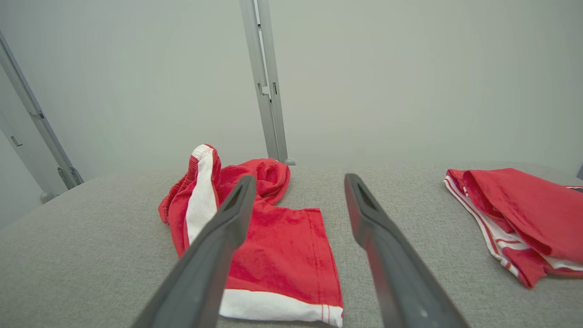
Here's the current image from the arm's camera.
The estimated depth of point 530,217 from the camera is 22.7 cm.
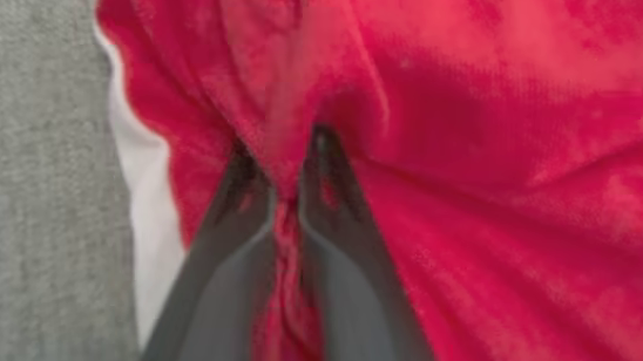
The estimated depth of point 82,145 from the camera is 9.0 cm.
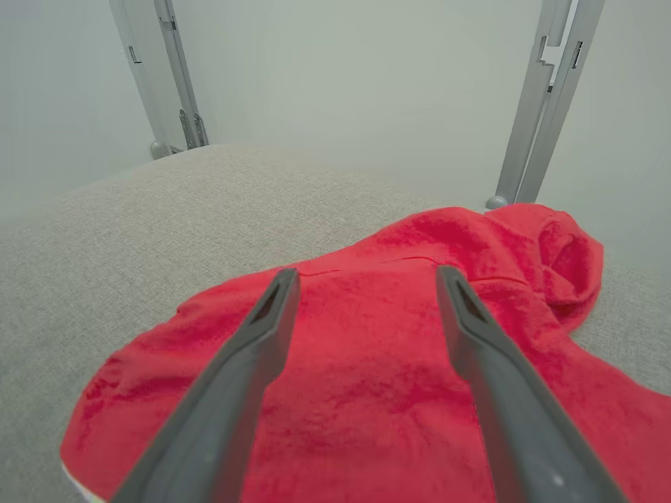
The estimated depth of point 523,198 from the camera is 60.0 cm.
